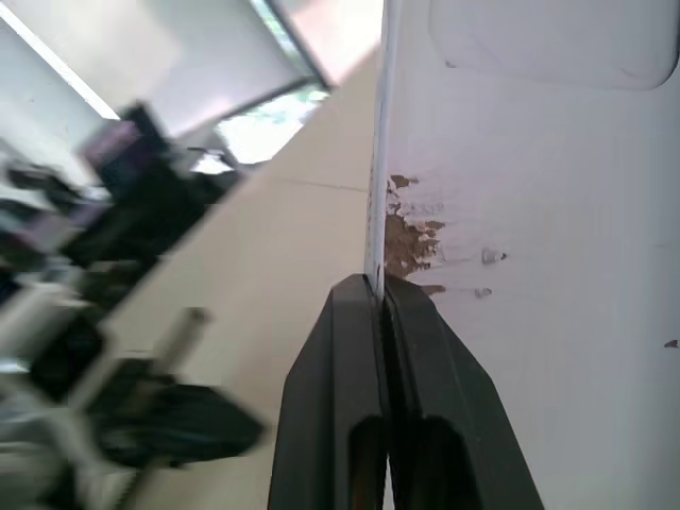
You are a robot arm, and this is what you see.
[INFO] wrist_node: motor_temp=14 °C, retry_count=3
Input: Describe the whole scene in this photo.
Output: A gripper is closed on the edge of a pale, flat surface that has a worn brownish patch and a few small marks. To the left is a light beige surface, with blurry equipment and dark objects beyond it. The background also has pale walls and a bright area that looks like a window or glass door.
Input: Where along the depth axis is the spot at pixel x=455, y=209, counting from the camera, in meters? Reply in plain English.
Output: 0.120 m, roughly.
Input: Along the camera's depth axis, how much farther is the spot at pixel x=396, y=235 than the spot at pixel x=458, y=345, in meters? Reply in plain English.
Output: Looks like 0.045 m.
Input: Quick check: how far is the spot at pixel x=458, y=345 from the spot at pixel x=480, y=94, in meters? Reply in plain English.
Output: I'd say 0.088 m.
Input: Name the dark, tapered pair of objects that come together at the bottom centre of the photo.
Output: They are the jaws of the gripper.
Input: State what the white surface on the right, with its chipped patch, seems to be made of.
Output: It seems to be a painted or coated board, possibly wood or metal, with the finish flaking off.
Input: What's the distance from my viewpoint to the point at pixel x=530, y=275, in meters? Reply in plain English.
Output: Roughly 0.121 m.
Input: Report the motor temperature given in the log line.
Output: The motor temperature is 14 °C.
